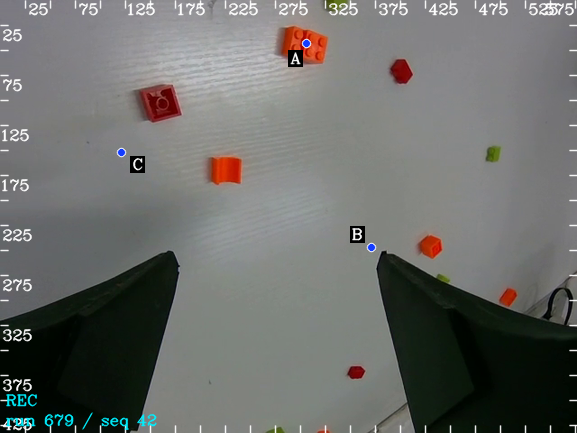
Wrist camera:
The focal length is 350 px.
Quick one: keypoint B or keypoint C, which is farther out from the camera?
Keypoint B
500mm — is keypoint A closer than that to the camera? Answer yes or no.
Yes
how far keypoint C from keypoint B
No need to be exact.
223mm
